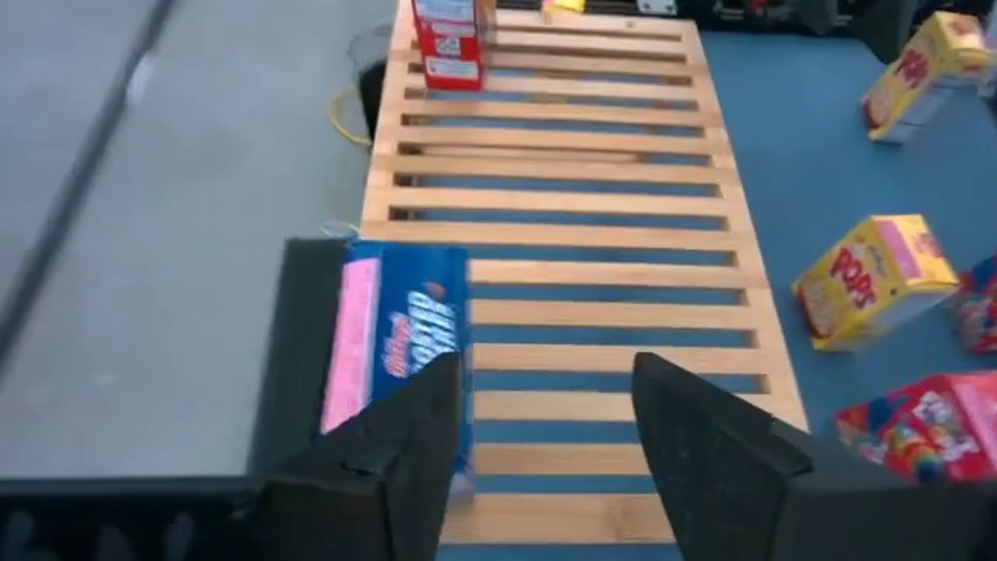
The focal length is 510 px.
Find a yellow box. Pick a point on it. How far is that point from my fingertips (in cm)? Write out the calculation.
Where the fingertips would meet: pixel (549, 373), depth ≈ 11.0 cm
Yellow box: pixel (880, 278), depth ≈ 39.7 cm
Ahead = object depth - fingertip depth = 39.7 - 11.0 = 28.7 cm
Right of the fingertips ≈ 29.1 cm
Down from the fingertips ≈ -2.5 cm
Distance = sqrt(ahead^2 + right^2 + down^2) = sqrt(28.7^2 + 29.1^2 + (-2.5)^2) = 40.9 cm
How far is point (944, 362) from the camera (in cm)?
47.8
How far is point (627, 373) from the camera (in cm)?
28.0
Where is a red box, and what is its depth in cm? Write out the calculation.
Pixel: (458, 47)
Edge pixels: (419, 45), (485, 45)
Apparent span = 485 - 419 = 66 px
True span ≈ 4.4 cm
Distance = focal length * true span / apparent span = 510 * 4.4 / 66 = 34.0 cm
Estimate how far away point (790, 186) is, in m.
0.572
